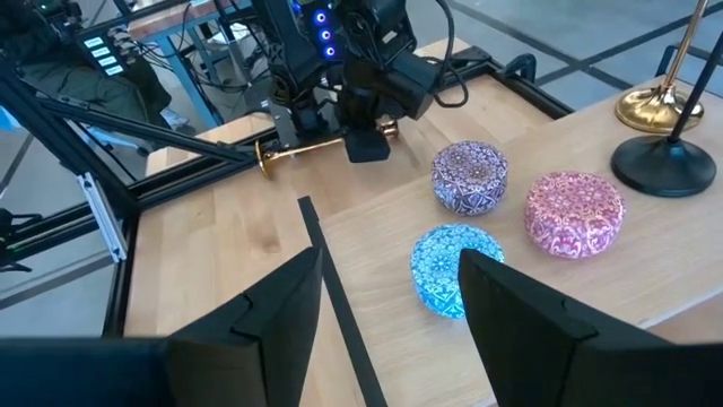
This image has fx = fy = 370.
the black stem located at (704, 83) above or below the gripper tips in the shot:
above
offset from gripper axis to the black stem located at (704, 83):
right by 22 cm / up by 4 cm
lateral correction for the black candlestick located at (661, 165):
right by 23 cm
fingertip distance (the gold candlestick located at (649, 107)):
36 cm
